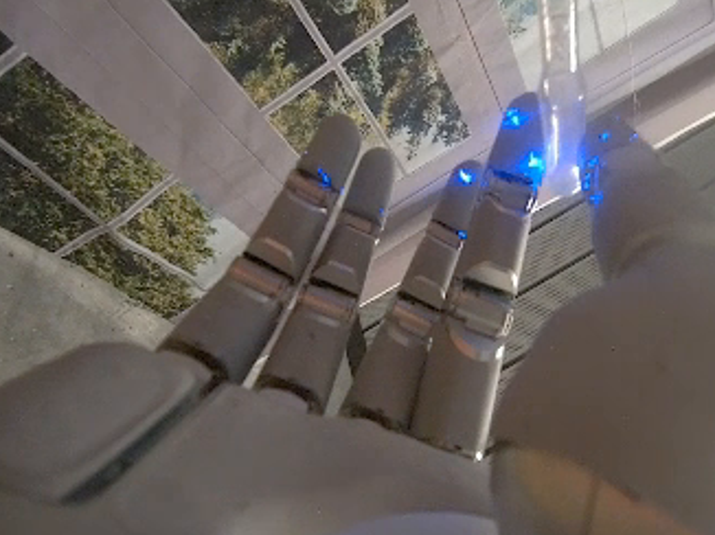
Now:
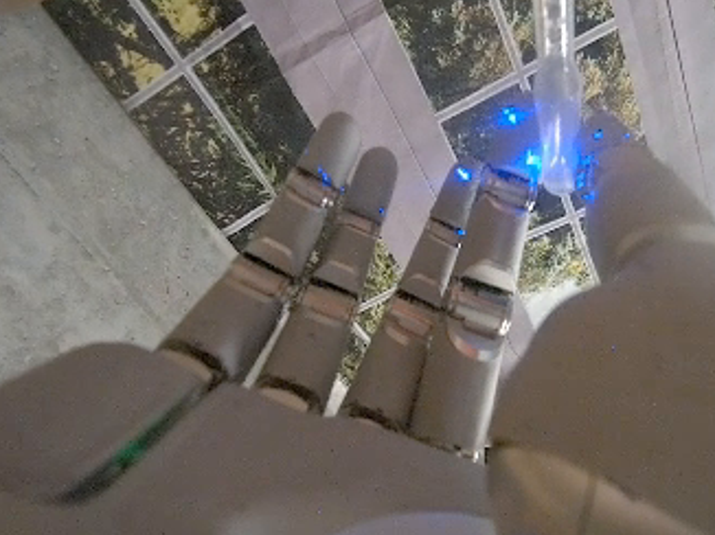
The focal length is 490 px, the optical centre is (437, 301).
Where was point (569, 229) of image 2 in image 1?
[334, 78]
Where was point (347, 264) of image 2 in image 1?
moved
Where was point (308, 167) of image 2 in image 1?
moved
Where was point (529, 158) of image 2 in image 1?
moved
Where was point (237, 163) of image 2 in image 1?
out of view
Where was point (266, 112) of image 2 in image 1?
out of view
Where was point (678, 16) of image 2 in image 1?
out of view
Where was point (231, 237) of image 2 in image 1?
out of view
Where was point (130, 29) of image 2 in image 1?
out of view
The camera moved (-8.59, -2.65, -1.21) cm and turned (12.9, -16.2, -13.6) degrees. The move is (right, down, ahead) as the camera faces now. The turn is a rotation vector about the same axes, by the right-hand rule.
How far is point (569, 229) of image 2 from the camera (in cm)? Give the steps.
Match in image 1: (334, 78)
Lens distortion: small, but non-square pixels can throw off triangulation
Depth by eye ≈ 70.3 cm
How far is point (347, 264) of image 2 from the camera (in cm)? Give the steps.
Match in image 1: it moved, so can't triangulate
Depth by eye ≈ 13.1 cm
